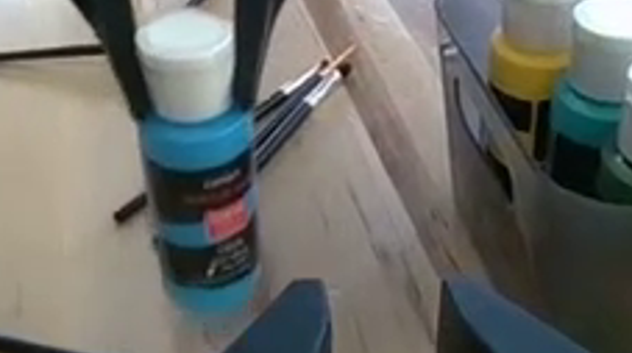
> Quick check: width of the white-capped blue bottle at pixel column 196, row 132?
Around 31 millimeters
